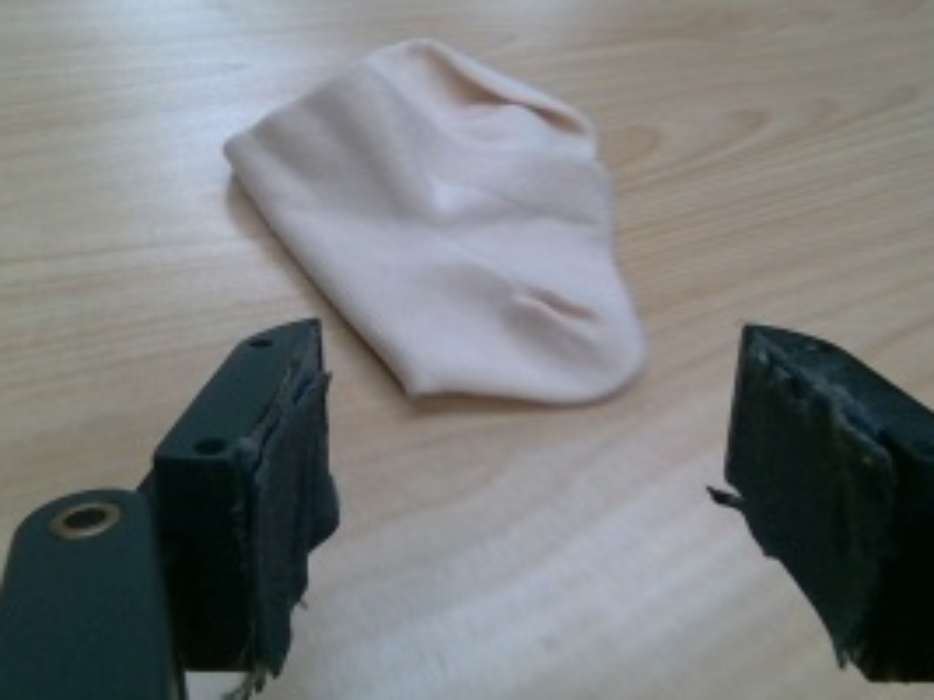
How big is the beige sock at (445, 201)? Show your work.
Real span: about 9.5 cm
Edges: (357, 63), (571, 399)
Span in pixels = sqrt((571 - 357)^2 + (399 - 63)^2) = 398 px
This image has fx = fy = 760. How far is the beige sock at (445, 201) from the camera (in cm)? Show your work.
Distance = focal length * real span / span in pixels = 760 * 9.5 / 398 = 18.1 cm
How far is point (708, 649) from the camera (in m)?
0.14
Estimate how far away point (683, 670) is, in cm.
13.4
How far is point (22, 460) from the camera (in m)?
0.14
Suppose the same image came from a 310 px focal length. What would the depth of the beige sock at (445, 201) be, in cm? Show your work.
Distance = focal length * real span / span in pixels = 310 * 9.5 / 398 = 7.4 cm
